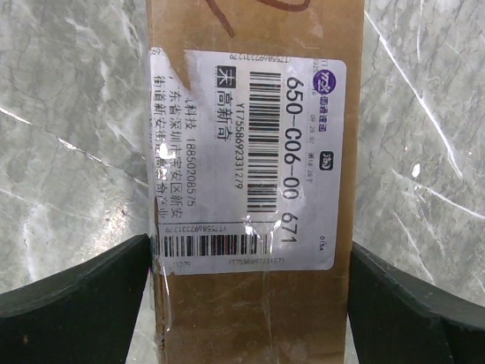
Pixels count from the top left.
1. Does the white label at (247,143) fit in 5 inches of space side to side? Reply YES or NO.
YES.
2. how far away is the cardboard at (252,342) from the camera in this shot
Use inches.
4.9
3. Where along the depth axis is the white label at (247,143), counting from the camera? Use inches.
4.5
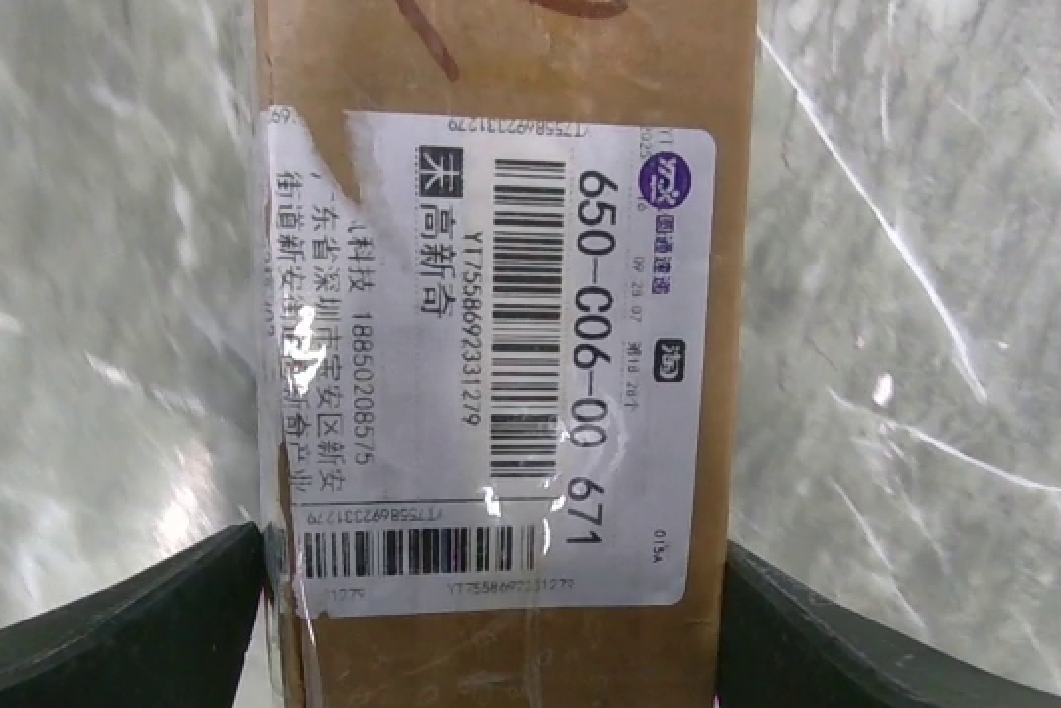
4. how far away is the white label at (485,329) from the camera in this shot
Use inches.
4.6
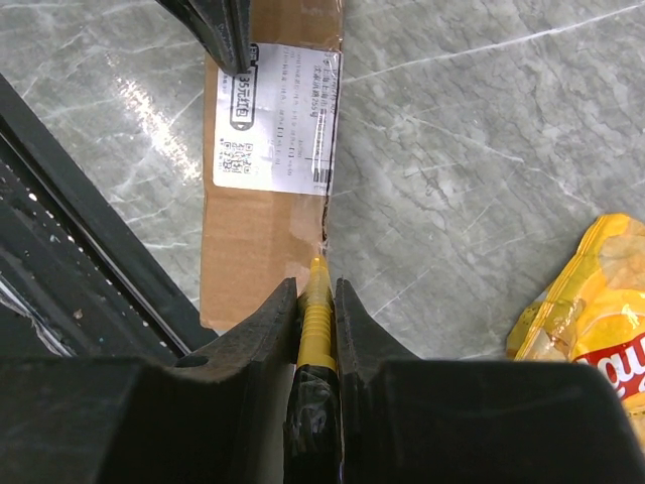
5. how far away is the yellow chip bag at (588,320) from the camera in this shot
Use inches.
11.2
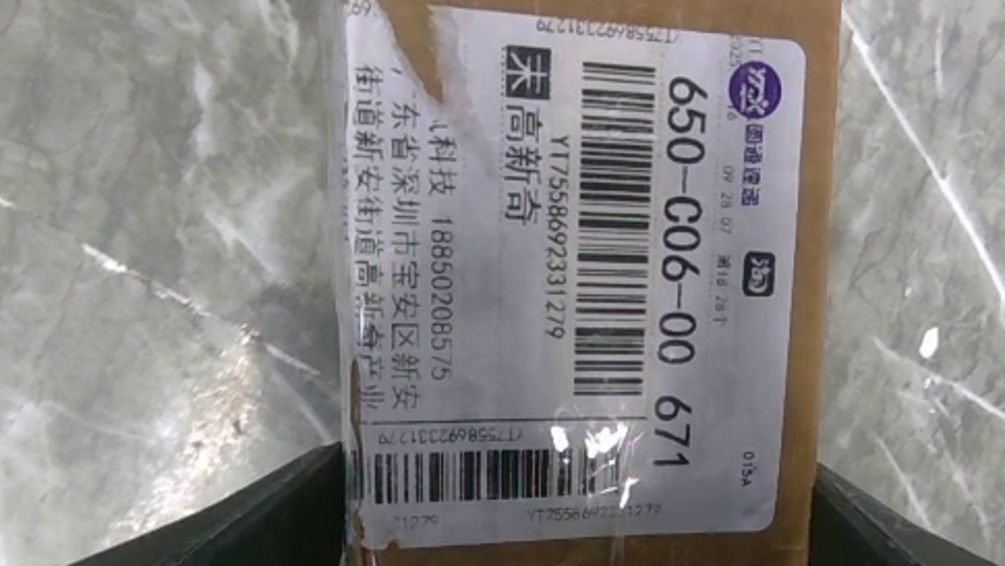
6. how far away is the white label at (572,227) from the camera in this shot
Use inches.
4.5
